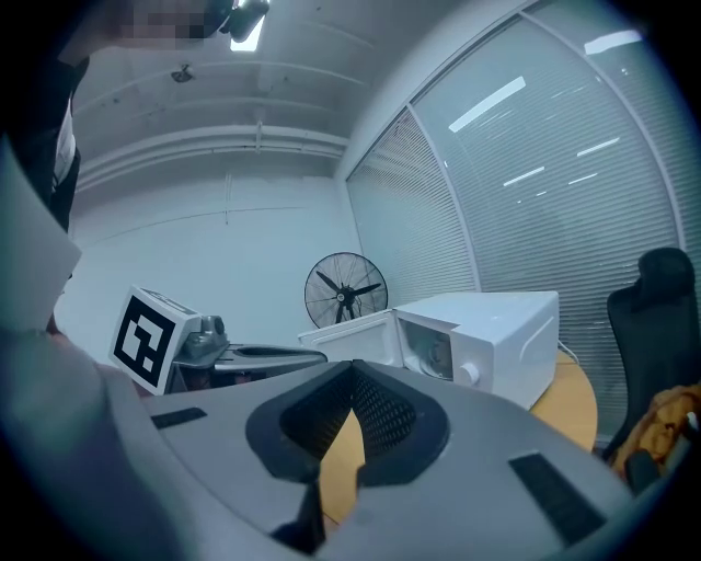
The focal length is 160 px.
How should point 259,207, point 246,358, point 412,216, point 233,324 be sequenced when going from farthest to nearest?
point 259,207 → point 233,324 → point 412,216 → point 246,358

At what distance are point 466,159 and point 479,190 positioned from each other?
203 millimetres

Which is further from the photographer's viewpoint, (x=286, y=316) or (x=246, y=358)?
(x=286, y=316)

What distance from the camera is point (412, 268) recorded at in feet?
4.03

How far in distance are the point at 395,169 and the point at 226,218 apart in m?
1.68

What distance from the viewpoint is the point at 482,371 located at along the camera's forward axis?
0.20 m

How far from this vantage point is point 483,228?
72.9 cm

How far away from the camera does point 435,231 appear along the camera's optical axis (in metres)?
1.00

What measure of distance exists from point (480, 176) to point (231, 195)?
216.1 centimetres

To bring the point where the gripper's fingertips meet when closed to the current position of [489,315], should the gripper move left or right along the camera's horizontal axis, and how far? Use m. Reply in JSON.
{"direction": "right", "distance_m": 0.294}

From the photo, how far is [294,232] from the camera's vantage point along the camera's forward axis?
1.69 m

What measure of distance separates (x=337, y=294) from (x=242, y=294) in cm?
92.0

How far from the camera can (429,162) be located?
909mm

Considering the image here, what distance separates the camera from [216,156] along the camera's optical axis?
1.38 m

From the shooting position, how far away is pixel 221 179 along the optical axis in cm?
140.4

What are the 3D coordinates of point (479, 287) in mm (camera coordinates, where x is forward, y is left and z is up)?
(794, -717, -44)

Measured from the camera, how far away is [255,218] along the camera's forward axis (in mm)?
1543

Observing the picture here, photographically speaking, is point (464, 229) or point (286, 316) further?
point (286, 316)

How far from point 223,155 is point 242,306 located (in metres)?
1.84

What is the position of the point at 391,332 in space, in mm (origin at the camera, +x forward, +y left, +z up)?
(597, -151, -199)

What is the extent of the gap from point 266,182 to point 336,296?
154.7cm

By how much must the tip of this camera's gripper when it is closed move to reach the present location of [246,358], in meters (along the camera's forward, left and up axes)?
(0.014, 0.083, -0.015)

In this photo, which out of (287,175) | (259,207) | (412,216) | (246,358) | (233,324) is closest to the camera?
(246,358)

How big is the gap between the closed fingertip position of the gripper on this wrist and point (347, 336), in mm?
461

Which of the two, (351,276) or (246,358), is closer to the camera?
(246,358)

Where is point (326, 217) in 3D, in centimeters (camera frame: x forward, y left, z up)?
(185.9, 28.6, 72.9)

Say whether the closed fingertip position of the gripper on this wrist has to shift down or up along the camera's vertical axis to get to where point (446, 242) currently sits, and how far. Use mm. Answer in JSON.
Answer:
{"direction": "up", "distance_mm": 287}
